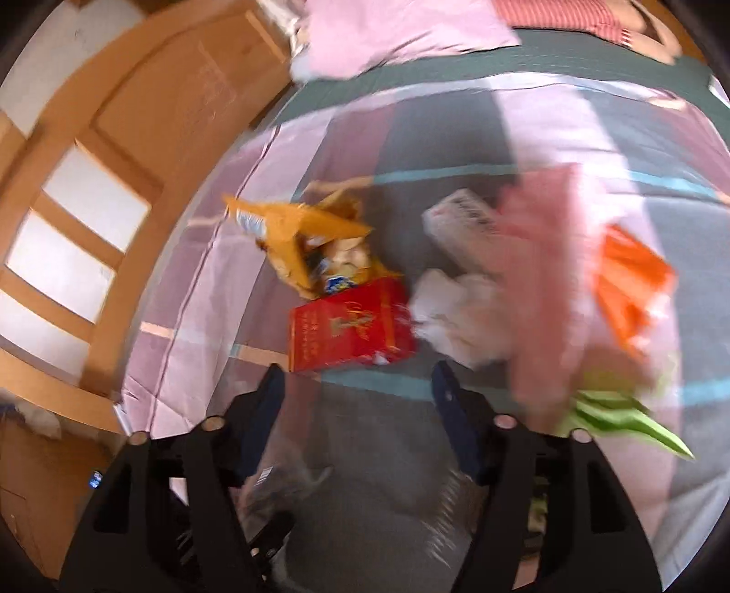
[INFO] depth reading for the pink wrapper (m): 0.107
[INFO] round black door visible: N
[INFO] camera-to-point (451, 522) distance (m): 0.127
